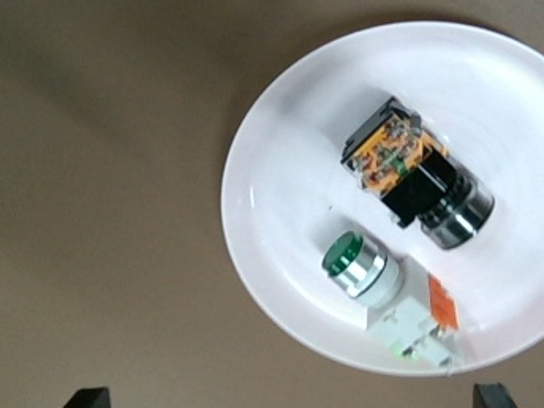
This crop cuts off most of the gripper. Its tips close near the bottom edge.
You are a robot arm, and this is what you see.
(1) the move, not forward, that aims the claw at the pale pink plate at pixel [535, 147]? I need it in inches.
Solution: 4.1 in right and 2.3 in up
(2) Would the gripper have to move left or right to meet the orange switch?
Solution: right
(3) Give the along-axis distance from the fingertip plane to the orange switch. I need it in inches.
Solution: approximately 3.9 in
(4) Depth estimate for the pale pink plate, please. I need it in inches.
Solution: approximately 10.9 in
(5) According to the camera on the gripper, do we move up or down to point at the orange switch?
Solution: up
